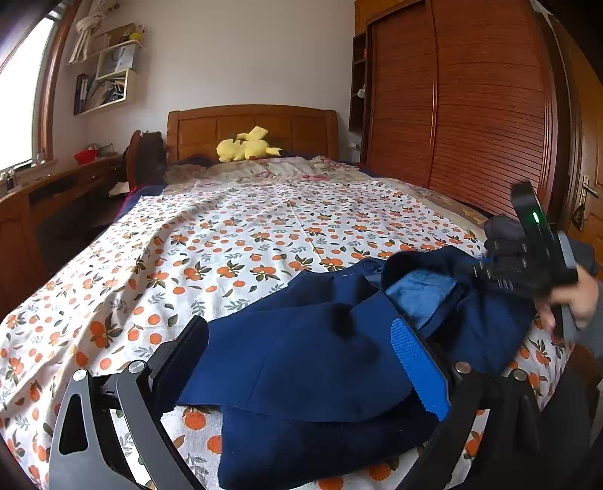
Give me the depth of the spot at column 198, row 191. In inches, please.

Estimated at 40.1 inches.

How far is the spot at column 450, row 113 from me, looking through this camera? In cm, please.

Around 86.0 centimetres.

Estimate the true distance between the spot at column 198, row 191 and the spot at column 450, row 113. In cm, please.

Estimated: 136.4 centimetres.

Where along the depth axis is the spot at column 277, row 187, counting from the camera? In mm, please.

Depth: 1069 millimetres.

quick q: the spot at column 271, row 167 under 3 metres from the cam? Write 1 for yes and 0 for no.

1

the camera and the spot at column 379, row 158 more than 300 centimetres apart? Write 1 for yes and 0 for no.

0

